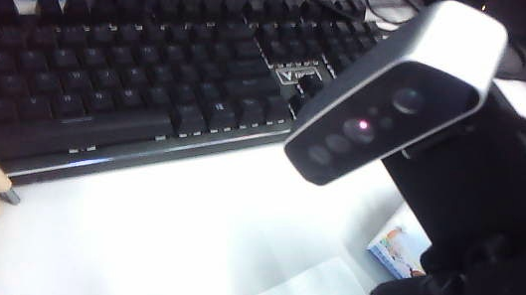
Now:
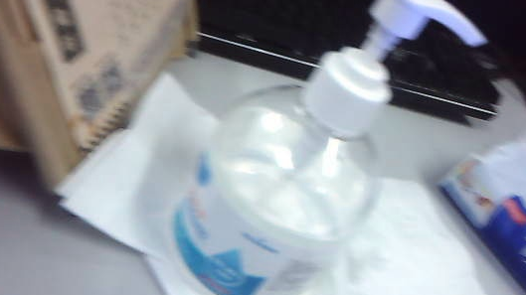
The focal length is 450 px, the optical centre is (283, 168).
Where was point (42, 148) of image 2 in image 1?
out of view
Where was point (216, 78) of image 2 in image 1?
[55, 224]
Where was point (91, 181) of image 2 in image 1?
out of view
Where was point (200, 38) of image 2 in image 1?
[15, 177]
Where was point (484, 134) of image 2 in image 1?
hidden
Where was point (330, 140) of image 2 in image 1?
out of view
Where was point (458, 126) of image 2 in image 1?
hidden
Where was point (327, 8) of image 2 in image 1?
[185, 49]
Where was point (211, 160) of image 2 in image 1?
out of view
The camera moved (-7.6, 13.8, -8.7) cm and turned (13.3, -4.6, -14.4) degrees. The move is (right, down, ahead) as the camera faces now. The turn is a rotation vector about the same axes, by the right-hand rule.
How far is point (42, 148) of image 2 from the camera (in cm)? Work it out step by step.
Match in image 1: out of view, so can't triangulate
Estimated depth ~ 19.6 cm
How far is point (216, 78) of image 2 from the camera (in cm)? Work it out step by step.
Match in image 1: (55, 224)
Lens distortion: small
With the camera's turn undone = (55, 224) rotated by (-13.3, 4.6, 14.4) degrees = (70, 274)
Disparity in y = 274 - 78 = 196 px
Pixels from centre = 274 - 168 = 106 px
Depth = (focal length * move down - pixels from centre * move ahead) / disparity = (450 * 13.8 - 106 * (-8.7)) / 196 = (6210 - (-922.2)) / 196 = 7132.2 / 196 = 36.4 cm
